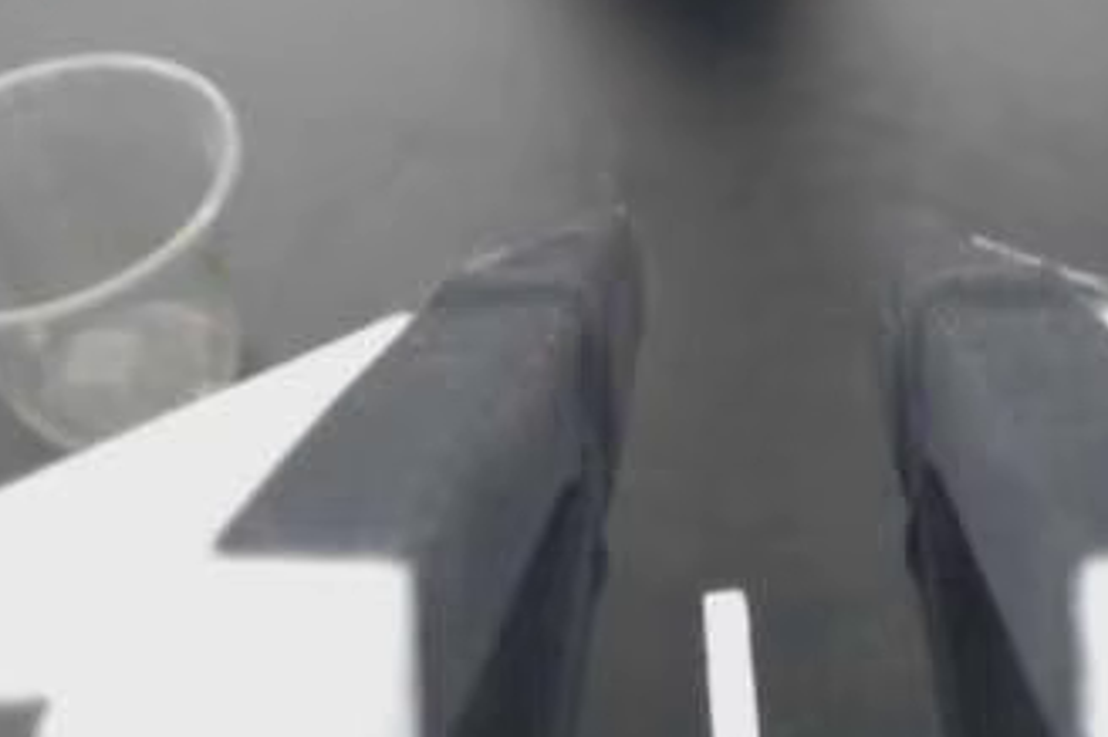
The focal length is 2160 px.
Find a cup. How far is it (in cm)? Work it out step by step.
Pixel: (59, 241)
Endpoints: (43, 62), (43, 437)
Apparent size = 437 - 62 = 375 px
Actual size ≈ 9.6 cm
Distance from the camera = focal length × actual size / apparent size = 2160 × 9.6 / 375 = 55.3 cm
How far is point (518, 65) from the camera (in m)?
0.641
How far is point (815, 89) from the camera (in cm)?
62.1
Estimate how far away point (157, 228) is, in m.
0.583
